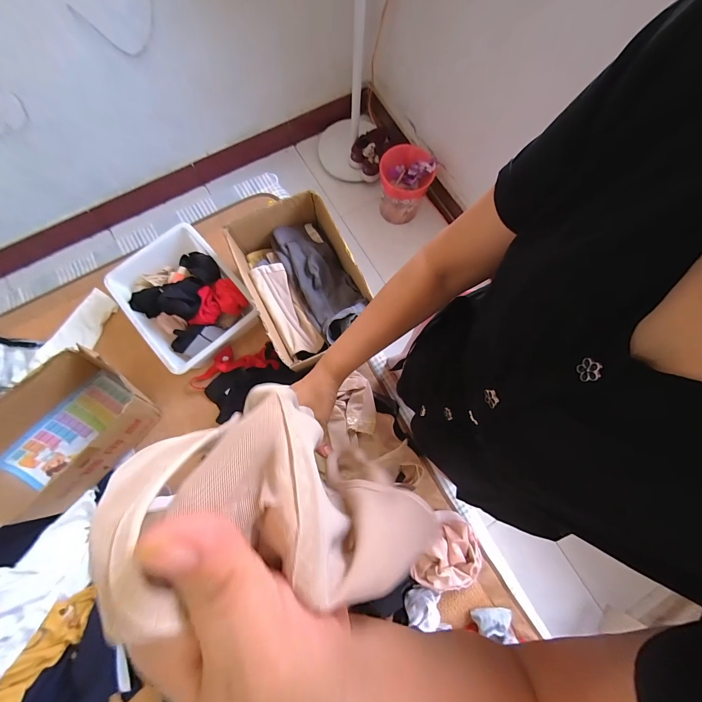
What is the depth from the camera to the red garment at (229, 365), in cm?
85.9
